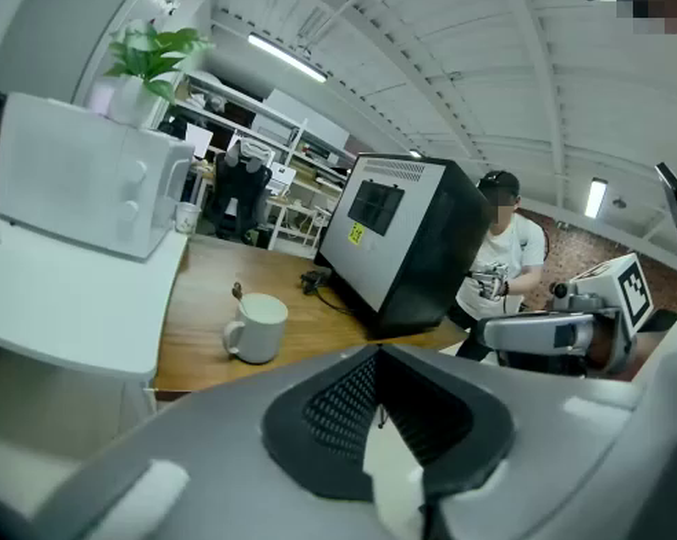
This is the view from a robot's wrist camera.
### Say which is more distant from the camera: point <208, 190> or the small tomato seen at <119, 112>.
not in view

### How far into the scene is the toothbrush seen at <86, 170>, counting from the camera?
toothbrush not found

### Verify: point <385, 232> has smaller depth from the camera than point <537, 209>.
yes

